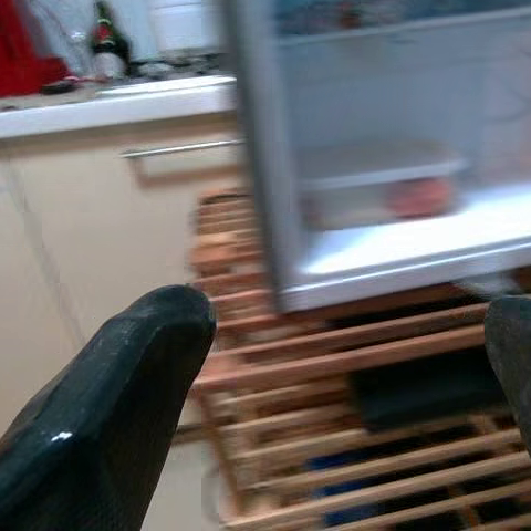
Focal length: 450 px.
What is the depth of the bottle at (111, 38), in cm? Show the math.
True size ≈ 7.1 cm
Edges: (92, 41), (124, 37)
Size in the image = √((124 - 92)² + (41 - 37)²) = 32 px
Distance = focal length × true size / size in the image = 450 × 7.1 / 32 = 99.8 cm
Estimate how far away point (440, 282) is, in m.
0.44
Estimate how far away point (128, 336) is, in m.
0.07
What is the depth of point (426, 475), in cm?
46.5
